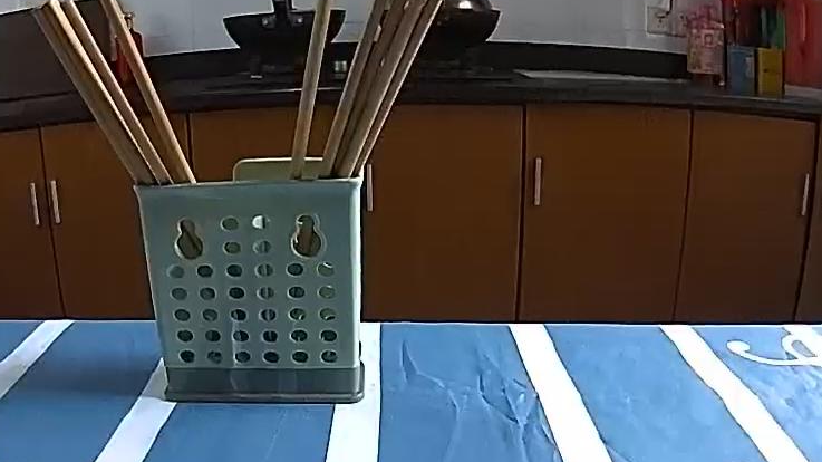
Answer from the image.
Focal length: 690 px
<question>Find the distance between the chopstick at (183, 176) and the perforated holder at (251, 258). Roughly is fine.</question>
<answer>0.06 metres</answer>
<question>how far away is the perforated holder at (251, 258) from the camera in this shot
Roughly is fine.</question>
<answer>0.40 metres</answer>
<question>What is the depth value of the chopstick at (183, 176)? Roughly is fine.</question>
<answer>0.38 metres</answer>
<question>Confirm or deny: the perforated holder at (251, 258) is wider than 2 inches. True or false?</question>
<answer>True</answer>
